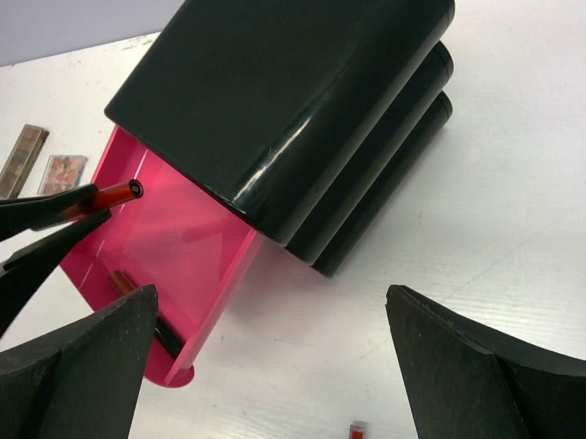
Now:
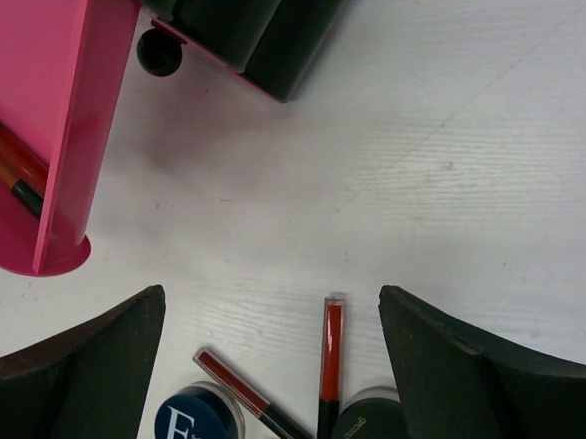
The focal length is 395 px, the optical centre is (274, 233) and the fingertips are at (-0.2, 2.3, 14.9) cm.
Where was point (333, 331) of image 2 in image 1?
out of view
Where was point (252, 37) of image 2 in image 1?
[320, 247]
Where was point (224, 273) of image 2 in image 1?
[271, 397]
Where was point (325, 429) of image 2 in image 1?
out of view
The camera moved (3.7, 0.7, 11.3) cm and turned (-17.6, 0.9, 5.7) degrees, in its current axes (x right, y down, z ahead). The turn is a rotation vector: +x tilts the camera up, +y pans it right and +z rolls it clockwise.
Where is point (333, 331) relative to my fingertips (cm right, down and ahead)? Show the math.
Match in image 1: out of view, so can't triangulate
Depth by eye: about 25.2 cm
Right of the camera = (x - centre x) * depth / focal length = (333 - 274) * 25.2 / 395 = 3.8 cm
Down from the camera = (y - centre y) * depth / focal length = (331 - 233) * 25.2 / 395 = 6.3 cm
Offset = (right, down, depth) - fingertips = (3.8, 6.3, 25.2) - (-0.2, 2.3, 14.9) = (4.0, 4.0, 10.3) cm
Between the fingers? no
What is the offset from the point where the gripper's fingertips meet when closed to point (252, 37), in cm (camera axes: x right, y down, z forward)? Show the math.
Match in image 1: (320, 247)
Lens distortion: small
Without the rotation = (320, 247) rotated by (17.6, -0.9, -5.7) degrees = (310, 119)
Disparity in y = 119 - 37 = 82 px
Pixels from centre = 119 - 233 = -114 px
Depth = (focal length * move down - pixels from centre * move ahead) / disparity = (395 * 0.7 - (-114) * 11.3) / 82 = (276.5 - (-1288.2)) / 82 = 1564.7 / 82 = 19.1 cm
Right of the camera = (x - centre x) * depth / focal length = (252 - 274) * 19.1 / 395 = -1.1 cm
Down from the camera = (y - centre y) * depth / focal length = (37 - 233) * 19.1 / 395 = -9.5 cm
Offset = (right, down, depth) - fingertips = (-1.1, -9.5, 19.1) - (-0.2, 2.3, 14.9) = (-0.9, -11.8, 4.2) cm
Between the fingers? no
